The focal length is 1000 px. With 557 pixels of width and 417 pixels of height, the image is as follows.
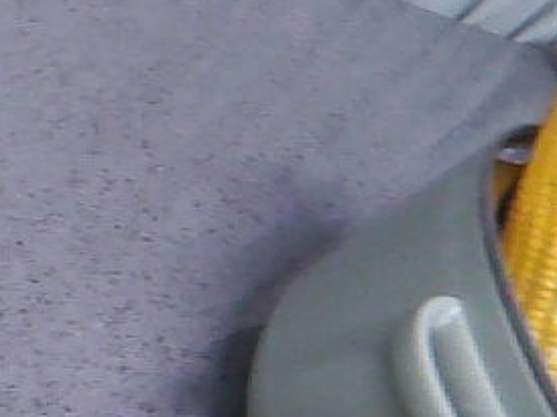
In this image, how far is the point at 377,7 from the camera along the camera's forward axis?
776 millimetres

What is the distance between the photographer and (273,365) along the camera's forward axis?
1.136 ft

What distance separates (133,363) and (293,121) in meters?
0.244

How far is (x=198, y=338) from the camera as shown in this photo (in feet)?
1.301

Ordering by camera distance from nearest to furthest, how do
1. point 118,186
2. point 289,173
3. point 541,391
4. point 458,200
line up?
point 541,391 < point 458,200 < point 118,186 < point 289,173

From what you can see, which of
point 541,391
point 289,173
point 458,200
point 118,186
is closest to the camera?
point 541,391

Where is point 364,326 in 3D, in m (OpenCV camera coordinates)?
(0.027, 0.037, 0.317)

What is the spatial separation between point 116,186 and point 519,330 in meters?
0.199

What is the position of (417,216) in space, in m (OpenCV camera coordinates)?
(0.047, 0.003, 0.347)

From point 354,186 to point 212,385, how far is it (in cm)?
21.9

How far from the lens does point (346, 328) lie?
323 millimetres

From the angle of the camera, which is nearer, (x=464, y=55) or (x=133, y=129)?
(x=133, y=129)

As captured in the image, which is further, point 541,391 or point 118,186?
point 118,186

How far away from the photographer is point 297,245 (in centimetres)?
49.2

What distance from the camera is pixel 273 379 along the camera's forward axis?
1.118 feet

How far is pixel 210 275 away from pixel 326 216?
0.388 ft

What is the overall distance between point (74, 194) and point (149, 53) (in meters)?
0.131

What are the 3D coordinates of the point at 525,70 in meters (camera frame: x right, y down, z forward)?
(0.218, -0.122, 0.925)

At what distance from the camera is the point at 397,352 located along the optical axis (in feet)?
0.888

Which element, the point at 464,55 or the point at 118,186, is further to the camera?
the point at 464,55

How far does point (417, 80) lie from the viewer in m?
0.742

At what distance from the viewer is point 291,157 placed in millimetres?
545

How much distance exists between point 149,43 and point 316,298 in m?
0.213
